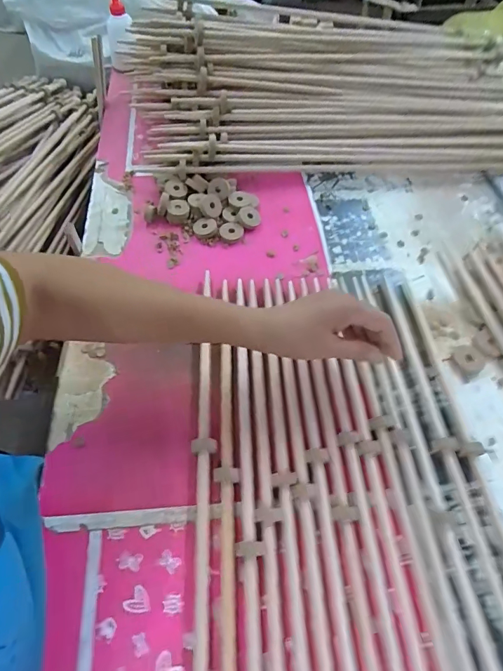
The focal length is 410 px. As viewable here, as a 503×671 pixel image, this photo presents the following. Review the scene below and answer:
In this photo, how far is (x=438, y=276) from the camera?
22.87 inches

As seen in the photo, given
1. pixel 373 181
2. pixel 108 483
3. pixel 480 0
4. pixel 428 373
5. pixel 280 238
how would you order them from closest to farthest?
pixel 108 483, pixel 428 373, pixel 280 238, pixel 373 181, pixel 480 0

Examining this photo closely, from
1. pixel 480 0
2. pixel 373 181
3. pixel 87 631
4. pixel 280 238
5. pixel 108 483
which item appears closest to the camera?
pixel 87 631

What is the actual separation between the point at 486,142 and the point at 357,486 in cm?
61.3

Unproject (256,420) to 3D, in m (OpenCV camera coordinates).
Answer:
(0.003, 0.083, 0.421)

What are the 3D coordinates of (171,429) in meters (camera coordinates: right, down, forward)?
(-0.090, 0.100, 0.450)

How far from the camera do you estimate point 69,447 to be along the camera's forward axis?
42.3 cm

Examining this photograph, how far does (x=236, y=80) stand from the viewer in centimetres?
64.3

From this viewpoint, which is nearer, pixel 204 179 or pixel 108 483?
pixel 108 483

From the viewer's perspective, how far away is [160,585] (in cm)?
37.6

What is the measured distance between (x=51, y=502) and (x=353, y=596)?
0.289m

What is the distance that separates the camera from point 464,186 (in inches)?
26.96

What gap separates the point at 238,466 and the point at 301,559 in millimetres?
96

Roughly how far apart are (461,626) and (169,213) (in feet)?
1.835

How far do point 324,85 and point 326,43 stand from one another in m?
0.098

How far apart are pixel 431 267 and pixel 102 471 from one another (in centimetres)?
49.9

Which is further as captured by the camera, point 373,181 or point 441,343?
point 373,181

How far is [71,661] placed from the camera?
34.4cm

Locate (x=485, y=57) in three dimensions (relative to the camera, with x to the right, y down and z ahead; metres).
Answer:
(0.424, -0.509, 0.733)

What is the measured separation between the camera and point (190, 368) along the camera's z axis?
490 millimetres

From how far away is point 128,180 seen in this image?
63.8 cm

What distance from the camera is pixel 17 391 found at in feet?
2.030
